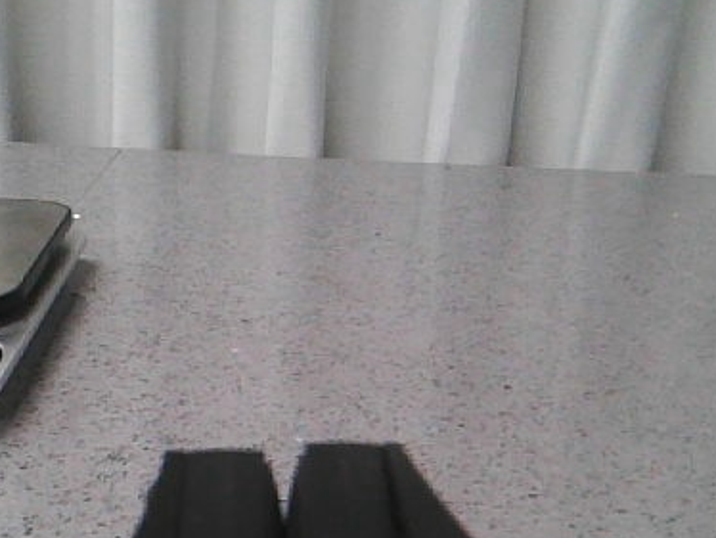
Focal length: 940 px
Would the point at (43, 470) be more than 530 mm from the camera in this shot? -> no
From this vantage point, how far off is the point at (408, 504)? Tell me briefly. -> Somewhere near 97 mm.
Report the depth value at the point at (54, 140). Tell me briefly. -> About 794 mm from the camera.
